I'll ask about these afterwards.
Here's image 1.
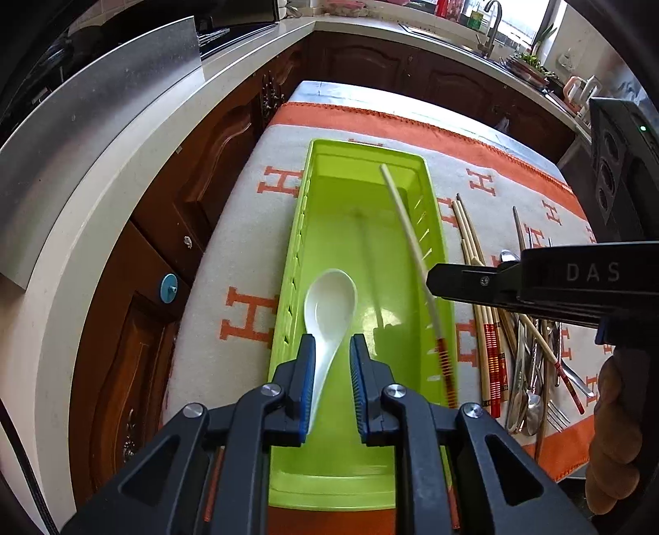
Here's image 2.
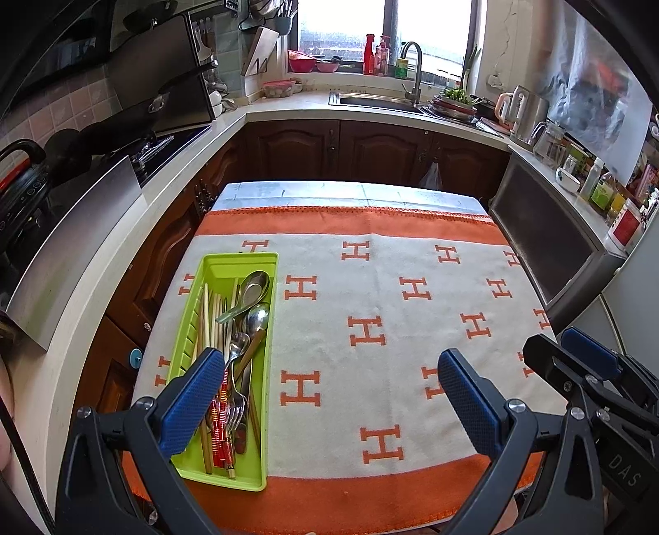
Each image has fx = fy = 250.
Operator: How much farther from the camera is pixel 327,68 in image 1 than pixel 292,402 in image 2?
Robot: 37.2 centimetres
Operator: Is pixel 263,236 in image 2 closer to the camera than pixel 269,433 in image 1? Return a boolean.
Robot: false
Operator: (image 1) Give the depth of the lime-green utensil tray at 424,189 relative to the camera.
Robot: 21.9 centimetres
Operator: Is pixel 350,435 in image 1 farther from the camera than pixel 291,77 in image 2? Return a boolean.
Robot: false
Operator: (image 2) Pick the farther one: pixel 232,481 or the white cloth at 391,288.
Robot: the white cloth at 391,288
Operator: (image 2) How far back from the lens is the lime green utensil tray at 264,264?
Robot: 36.0 centimetres
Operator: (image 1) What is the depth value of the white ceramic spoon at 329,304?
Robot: 17.8 centimetres
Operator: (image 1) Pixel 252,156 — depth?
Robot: 27.5 centimetres
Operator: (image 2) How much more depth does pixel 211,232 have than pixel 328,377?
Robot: 16.0 centimetres
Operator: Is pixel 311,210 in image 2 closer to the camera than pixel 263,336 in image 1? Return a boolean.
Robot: false
